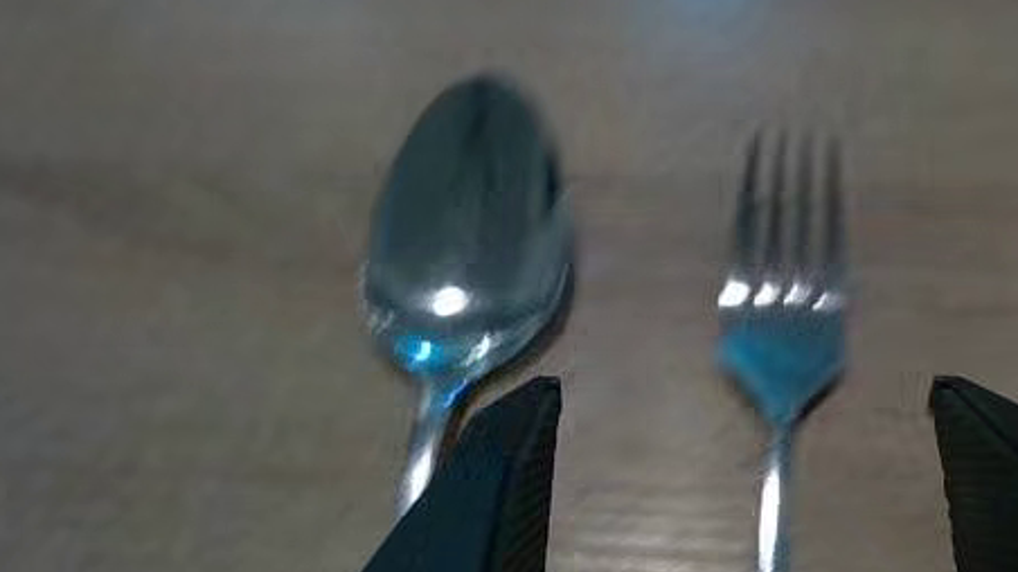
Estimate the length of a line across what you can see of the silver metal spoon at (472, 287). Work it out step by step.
Real size ≈ 3.6 cm
Endpoints: (363, 307), (573, 269)
Apparent size = √((573 − 363)² + (307 − 269)²) = 213 px
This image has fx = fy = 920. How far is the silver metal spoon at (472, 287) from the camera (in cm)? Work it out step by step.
Distance = focal length × real size / apparent size = 920 × 3.6 / 213 = 15.5 cm
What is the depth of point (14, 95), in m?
0.20
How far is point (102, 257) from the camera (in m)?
0.17
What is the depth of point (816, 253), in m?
0.17
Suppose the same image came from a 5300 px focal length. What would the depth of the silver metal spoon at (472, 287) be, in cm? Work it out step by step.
Distance = focal length × real size / apparent size = 5300 × 3.6 / 213 = 89.6 cm
